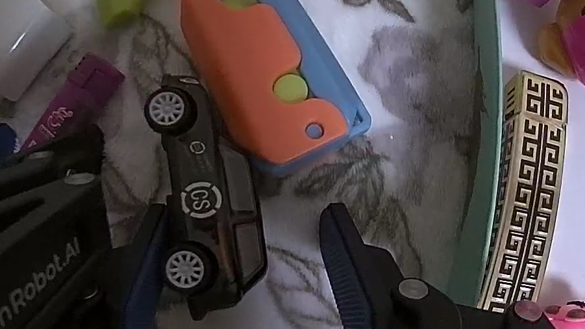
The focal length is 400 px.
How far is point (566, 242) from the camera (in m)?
0.100
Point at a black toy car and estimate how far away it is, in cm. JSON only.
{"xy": [216, 256], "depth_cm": 9.8}
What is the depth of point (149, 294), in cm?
8.3
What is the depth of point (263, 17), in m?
0.128
